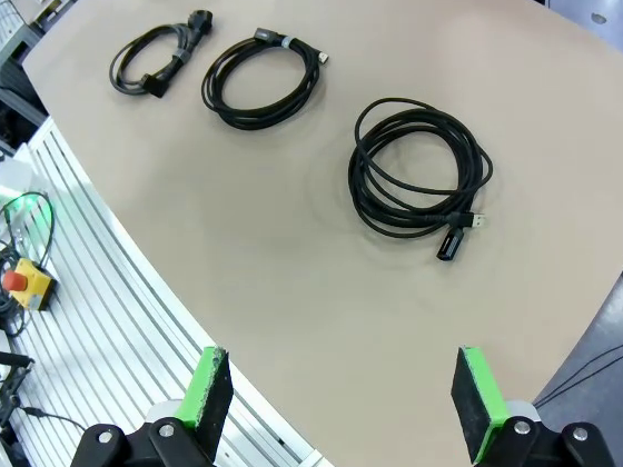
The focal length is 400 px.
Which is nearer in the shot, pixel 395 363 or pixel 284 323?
pixel 395 363

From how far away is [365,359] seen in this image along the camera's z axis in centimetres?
35.3

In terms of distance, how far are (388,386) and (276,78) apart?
384mm

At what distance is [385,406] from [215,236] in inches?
9.89

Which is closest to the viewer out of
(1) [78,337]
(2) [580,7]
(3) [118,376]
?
(3) [118,376]

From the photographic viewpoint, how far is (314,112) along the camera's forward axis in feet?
1.491

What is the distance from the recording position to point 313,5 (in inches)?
20.56

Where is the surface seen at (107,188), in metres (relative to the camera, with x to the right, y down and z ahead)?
(-0.285, -0.065, 0.511)

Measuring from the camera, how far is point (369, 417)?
33.5 cm

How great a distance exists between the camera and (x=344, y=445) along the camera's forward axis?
1.087ft

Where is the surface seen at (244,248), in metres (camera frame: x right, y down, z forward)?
(-0.071, 0.016, 0.422)

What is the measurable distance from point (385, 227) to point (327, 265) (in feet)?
0.221

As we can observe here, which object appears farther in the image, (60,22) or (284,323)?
(60,22)

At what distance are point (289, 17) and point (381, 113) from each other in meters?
0.230

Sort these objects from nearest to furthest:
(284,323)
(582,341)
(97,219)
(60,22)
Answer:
1. (284,323)
2. (97,219)
3. (60,22)
4. (582,341)

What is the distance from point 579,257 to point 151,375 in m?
0.591

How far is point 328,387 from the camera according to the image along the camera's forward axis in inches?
13.90

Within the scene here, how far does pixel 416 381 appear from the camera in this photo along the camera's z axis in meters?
0.334

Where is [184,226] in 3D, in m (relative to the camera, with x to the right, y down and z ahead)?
(-0.148, -0.009, 0.452)

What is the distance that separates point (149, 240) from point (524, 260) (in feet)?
1.356

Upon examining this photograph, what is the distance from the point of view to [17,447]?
23.15 inches

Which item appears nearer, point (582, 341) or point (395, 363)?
point (395, 363)

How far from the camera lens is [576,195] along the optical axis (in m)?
0.346
